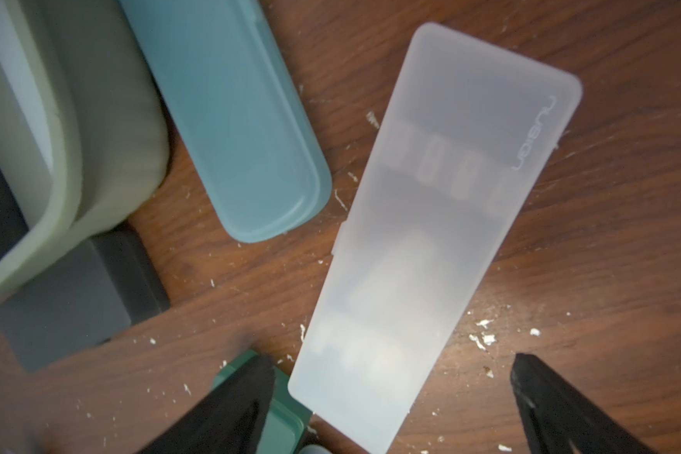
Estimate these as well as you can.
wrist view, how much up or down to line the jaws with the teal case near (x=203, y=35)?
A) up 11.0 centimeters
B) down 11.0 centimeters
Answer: A
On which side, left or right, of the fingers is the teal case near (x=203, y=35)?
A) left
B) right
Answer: A
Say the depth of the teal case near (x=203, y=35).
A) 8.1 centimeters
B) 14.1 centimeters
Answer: B
